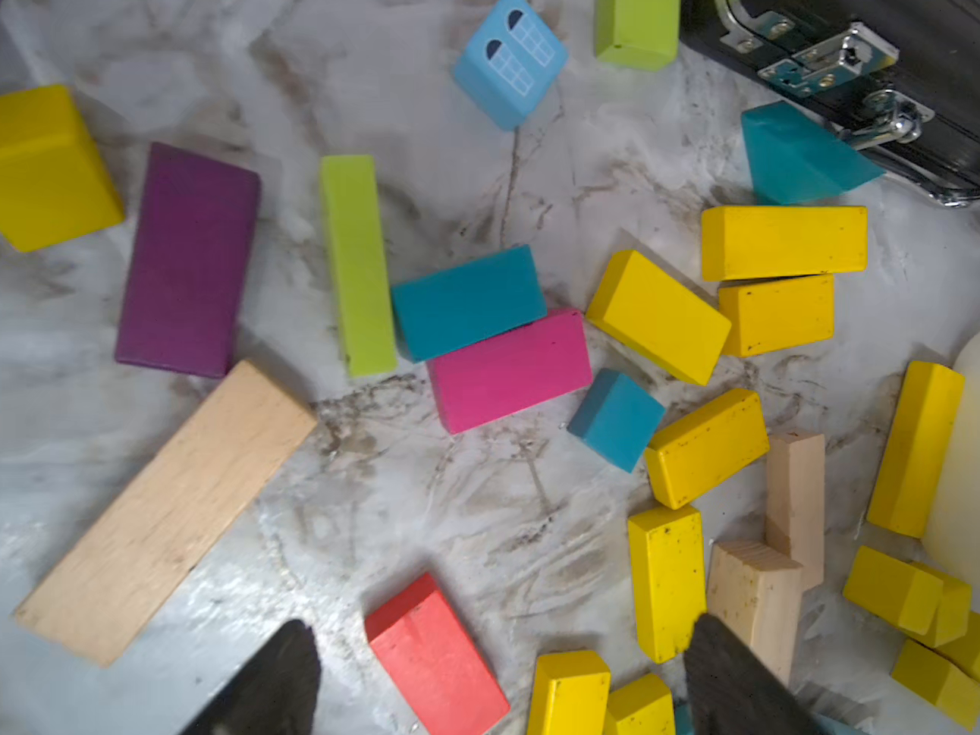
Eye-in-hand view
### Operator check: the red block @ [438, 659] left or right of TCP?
left

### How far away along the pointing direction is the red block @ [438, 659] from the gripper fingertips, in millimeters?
57 mm

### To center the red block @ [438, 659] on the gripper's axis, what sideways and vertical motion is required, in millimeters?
left 24 mm and down 89 mm

